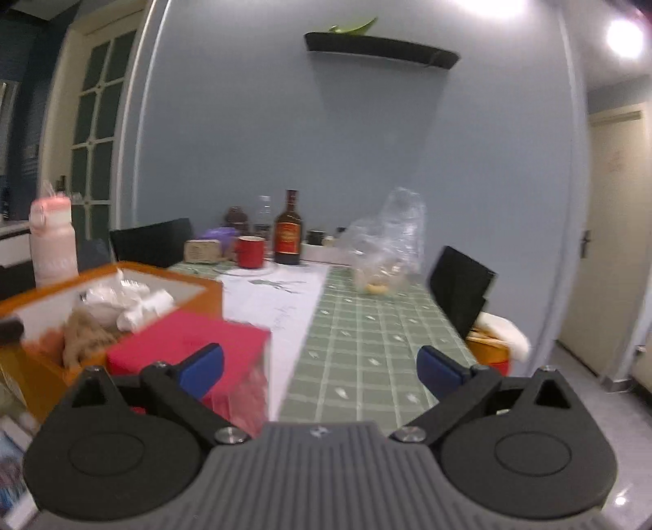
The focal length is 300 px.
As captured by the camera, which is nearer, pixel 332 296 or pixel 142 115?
pixel 332 296

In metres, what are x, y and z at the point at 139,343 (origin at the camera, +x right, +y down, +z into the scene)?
(-0.160, 0.060, 0.230)

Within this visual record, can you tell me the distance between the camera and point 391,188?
1104mm

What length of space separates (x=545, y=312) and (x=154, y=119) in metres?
2.041

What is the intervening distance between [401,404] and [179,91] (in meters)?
1.399

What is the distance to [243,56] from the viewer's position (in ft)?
3.280

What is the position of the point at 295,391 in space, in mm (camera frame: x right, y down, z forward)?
(-34, 153, 380)

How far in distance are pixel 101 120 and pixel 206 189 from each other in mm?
924

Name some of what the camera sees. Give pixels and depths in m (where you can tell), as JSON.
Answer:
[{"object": "green checked table", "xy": [367, 347], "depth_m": 0.520}, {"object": "red lidded box", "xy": [188, 347]}]

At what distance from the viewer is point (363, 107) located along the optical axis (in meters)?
1.033

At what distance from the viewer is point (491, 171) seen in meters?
1.048

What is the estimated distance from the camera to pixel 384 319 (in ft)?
2.096

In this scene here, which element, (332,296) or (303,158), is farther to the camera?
(303,158)

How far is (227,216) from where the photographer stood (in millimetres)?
1094

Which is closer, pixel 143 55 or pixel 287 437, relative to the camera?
pixel 287 437

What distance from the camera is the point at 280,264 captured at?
3.322 ft

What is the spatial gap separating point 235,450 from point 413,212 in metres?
1.052

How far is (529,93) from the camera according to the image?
930 mm
